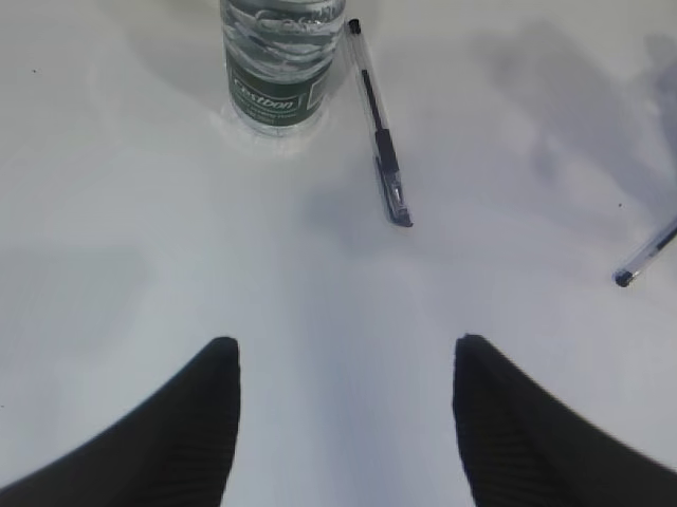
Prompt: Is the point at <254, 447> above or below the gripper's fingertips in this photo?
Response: Below.

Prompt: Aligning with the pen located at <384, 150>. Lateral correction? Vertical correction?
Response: Right 2.7 centimetres; up 0.2 centimetres.

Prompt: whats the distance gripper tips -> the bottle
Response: 17.4 centimetres.

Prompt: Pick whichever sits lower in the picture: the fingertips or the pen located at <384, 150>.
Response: The fingertips.

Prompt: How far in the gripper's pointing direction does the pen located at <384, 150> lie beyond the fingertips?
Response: 24.3 centimetres.

